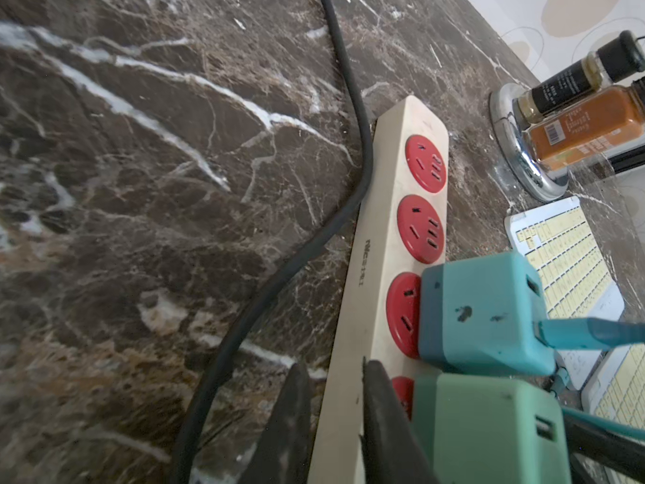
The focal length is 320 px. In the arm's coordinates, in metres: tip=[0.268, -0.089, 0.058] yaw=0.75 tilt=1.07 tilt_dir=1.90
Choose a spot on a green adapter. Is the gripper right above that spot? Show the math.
Green adapter: pixel (487, 423)
Spot straight below the gripper: (263, 376)
Gap right in the picture ≈ 0.044 m
Gap up in the picture ≈ -0.011 m
Picture right, in the arm's axes = (cos(yaw), sin(yaw)) = (cos(0.75), sin(0.75)) = (0.732, 0.682)
Picture up, in the arm's axes = (-sin(yaw), cos(yaw)) = (-0.682, 0.732)
Move = gap right × picture right + gap up × picture up = 0.044 × (0.732, 0.682) + (-0.011) × (-0.682, 0.732) = (0.040, 0.022) m
Target = tip + move = (0.268, -0.089) + (0.040, 0.022) = (0.308, -0.067) m
Length of the move = √(0.040² + 0.022²) = 0.046 m
Lined up (within 0.02 m)? 0.046 ≥ 0.02, so no
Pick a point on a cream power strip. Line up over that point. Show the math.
Cream power strip: pixel (399, 236)
Spot straight below the gripper: (263, 376)
Gap right in the picture ≈ 0.054 m
Gap up in the picture ≈ 0.060 m
Picture right, in the arm's axes = (cos(yaw), sin(yaw)) = (cos(0.75), sin(0.75)) = (0.732, 0.682)
Picture up, in the arm's axes = (-sin(yaw), cos(yaw)) = (-0.682, 0.732)
Move = gap right × picture right + gap up × picture up = 0.054 × (0.732, 0.682) + 0.060 × (-0.682, 0.732) = (-0.001, 0.081) m
Target = tip + move = (0.268, -0.089) + (-0.001, 0.081) = (0.267, -0.008) m
Length of the move = √((-0.001)² + 0.081²) = 0.081 m
Lined up before moving (within 0.02 m)? 0.081 ≥ 0.02, so no
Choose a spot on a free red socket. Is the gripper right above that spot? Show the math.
Free red socket: pixel (421, 154)
Spot straight below the gripper: (263, 376)
Gap right in the picture ≈ 0.078 m
Gap up in the picture ≈ 0.115 m
Picture right, in the arm's axes = (cos(yaw), sin(yaw)) = (cos(0.75), sin(0.75)) = (0.732, 0.682)
Picture up, in the arm's axes = (-sin(yaw), cos(yaw)) = (-0.682, 0.732)
Move = gap right × picture right + gap up × picture up = 0.078 × (0.732, 0.682) + 0.115 × (-0.682, 0.732) = (-0.021, 0.137) m
Target = tip + move = (0.268, -0.089) + (-0.021, 0.137) = (0.247, 0.048) m
Length of the move = √((-0.021)² + 0.137²) = 0.139 m
Lined up (within 0.02 m)? 0.139 ≥ 0.02, so no
